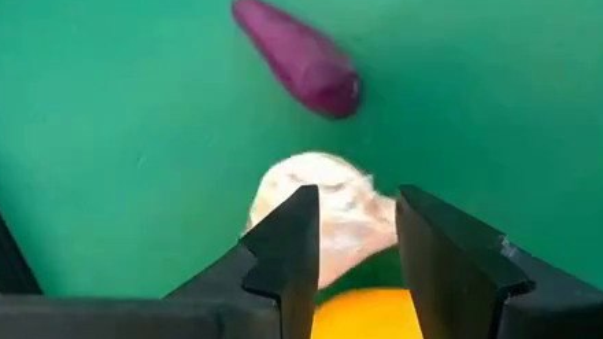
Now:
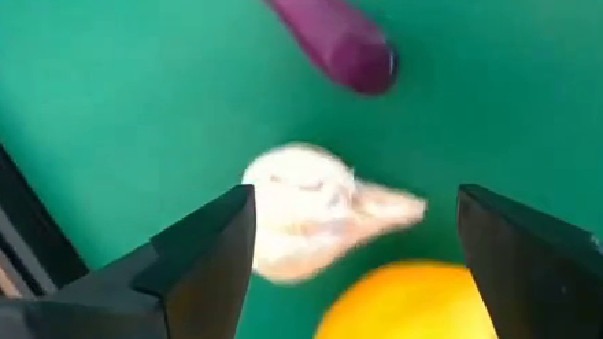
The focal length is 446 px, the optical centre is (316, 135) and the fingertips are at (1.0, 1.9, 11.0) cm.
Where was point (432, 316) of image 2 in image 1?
[389, 336]
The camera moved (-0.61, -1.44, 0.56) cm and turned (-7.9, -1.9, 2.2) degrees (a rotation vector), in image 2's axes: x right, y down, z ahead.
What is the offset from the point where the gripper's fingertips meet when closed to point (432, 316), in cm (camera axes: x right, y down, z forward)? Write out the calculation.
In image 1: (389, 336)
Lens distortion: small
Without the rotation = (389, 336) rotated by (7.9, 1.9, -2.2) degrees = (406, 264)
Parallax in y = 264 - 316 = -52 px
Pixels from centre = 264 - 135 = 129 px
Depth = (focal length · move down - pixels from centre · move ahead) / parallax = (446 · (-1.44) - 129 · 0.56) / (-52) = (-642.24 - 72.24) / (-52) = -714.48 / (-52) = 13.7 cm
Right of the camera = (x - centre x) · depth / focal length = (432 - 316) · 13.7 / 446 = 3.6 cm
Down from the camera = (y - centre y) · depth / focal length = (316 - 135) · 13.7 / 446 = 5.6 cm
From the fingertips = (right, down, depth) - fingertips = (3.6, 5.6, 13.7) - (1.0, 1.9, 11.0) = (2.6, 3.7, 2.7) cm
Between the fingers? no
